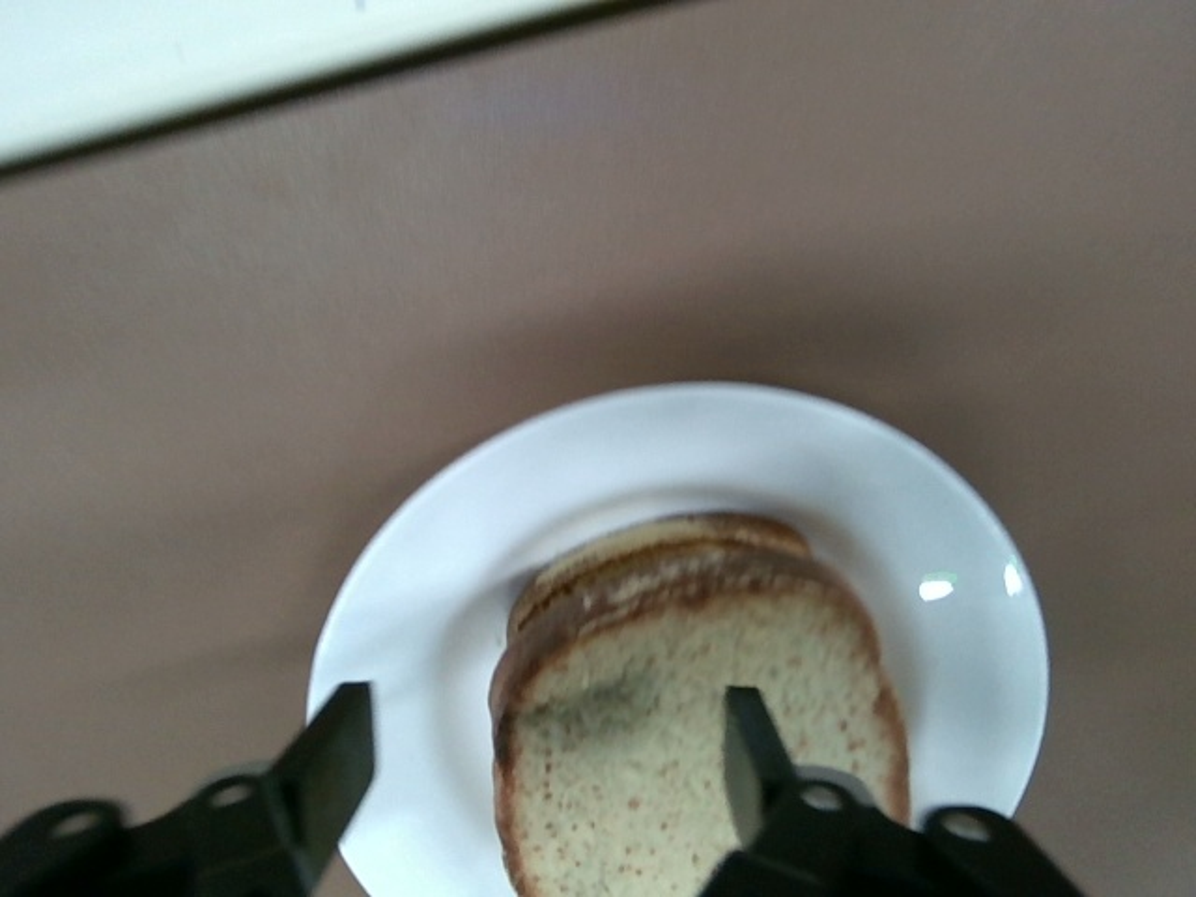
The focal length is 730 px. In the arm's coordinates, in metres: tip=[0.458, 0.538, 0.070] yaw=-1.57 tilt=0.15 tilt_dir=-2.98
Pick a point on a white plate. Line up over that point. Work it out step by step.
White plate: pixel (432, 598)
Going straight down, the gripper lands at: (557, 662)
Error right in the picture ≈ -0.036 m
Error up in the picture ≈ 0.006 m
Picture right, in the arm's axes = (cos(yaw), sin(yaw)) = (cos(-1.57), sin(-1.57)) = (0.001, -1.000)
Picture up, in the arm's axes = (-sin(yaw), cos(yaw)) = (1.000, 0.001)
Move = error right × picture right + error up × picture up = -0.036 × (0.001, -1.000) + 0.006 × (1.000, 0.001) = (0.006, 0.036) m
Target = tip + move = (0.458, 0.538) + (0.006, 0.036) = (0.464, 0.574) m
Length of the move = √(0.006² + 0.036²) = 0.036 m
Already lined up (within 0.02 m)? 0.036 ≥ 0.02, so no
